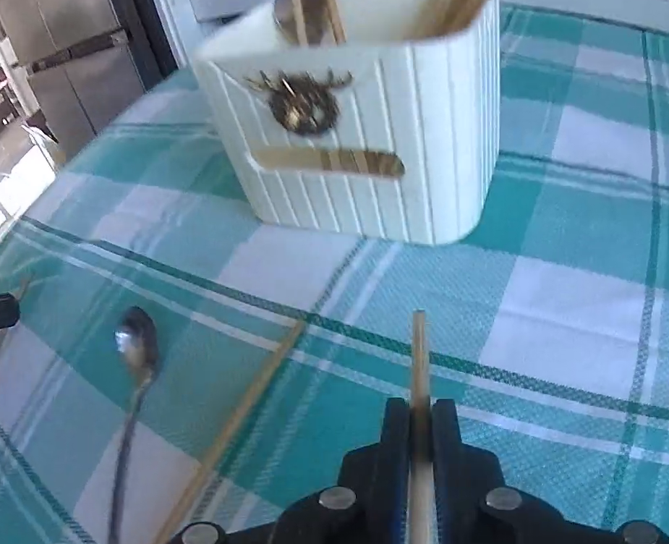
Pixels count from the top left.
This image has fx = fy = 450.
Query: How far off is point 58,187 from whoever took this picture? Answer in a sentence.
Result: The camera sees point 58,187 at a depth of 46 cm.
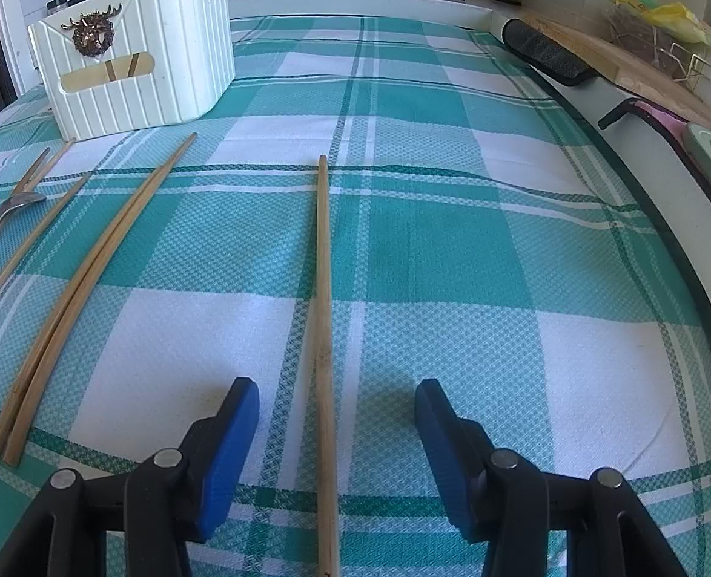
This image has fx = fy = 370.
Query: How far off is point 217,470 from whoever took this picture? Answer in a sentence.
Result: The camera sees point 217,470 at a depth of 7 cm.
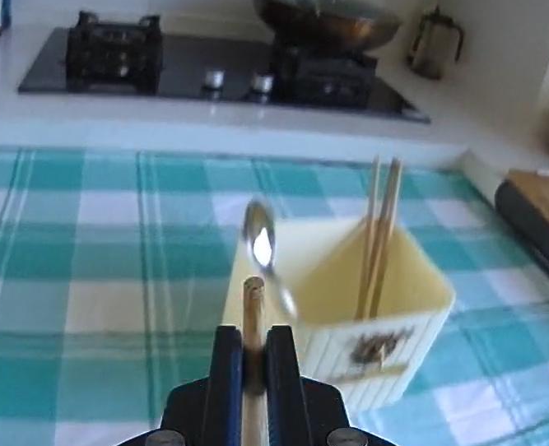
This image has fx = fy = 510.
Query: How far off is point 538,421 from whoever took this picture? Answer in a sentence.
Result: The camera sees point 538,421 at a depth of 45 cm.
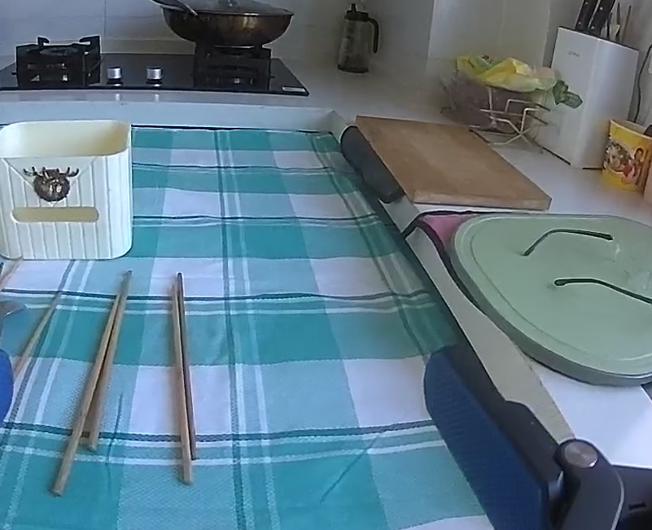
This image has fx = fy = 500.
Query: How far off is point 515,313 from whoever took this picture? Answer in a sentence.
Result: The camera sees point 515,313 at a depth of 41 cm.
